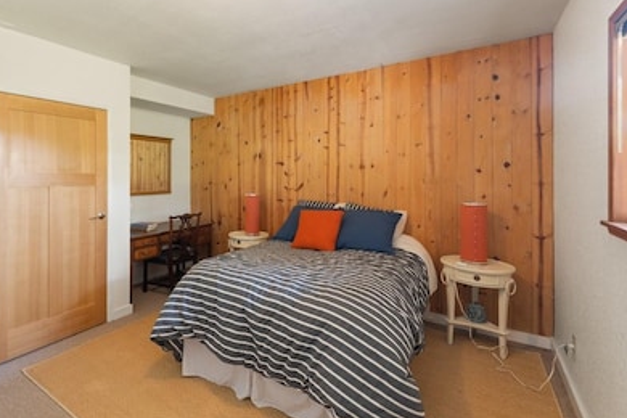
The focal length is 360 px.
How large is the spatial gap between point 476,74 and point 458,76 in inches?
4.9

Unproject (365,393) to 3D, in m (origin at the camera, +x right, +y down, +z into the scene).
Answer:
(0.18, 0.77, 1.71)

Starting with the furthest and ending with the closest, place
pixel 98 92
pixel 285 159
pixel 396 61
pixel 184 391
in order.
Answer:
1. pixel 285 159
2. pixel 396 61
3. pixel 98 92
4. pixel 184 391

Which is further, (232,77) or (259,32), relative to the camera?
(232,77)

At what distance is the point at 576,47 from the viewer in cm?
232

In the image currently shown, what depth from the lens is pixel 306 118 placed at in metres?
3.86

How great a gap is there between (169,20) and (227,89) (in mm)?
1852

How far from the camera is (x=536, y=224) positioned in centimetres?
312

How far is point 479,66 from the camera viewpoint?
3.17m

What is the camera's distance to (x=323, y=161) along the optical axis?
12.5 feet

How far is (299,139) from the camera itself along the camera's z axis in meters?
3.91

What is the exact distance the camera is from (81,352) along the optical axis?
242cm

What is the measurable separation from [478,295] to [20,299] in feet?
11.4

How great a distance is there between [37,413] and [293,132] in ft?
10.4

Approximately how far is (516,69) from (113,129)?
3.35 metres

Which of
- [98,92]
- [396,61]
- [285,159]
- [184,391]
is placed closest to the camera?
[184,391]

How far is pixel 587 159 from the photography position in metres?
2.17

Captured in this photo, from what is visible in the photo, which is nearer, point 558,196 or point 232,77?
point 558,196

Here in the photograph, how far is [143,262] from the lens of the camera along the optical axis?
13.0ft

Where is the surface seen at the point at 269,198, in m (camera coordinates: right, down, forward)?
(-0.57, -0.15, 4.12)

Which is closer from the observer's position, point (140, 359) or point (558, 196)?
point (140, 359)

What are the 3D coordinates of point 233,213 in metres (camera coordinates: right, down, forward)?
(-1.05, 0.03, 4.36)

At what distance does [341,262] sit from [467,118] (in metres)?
1.66
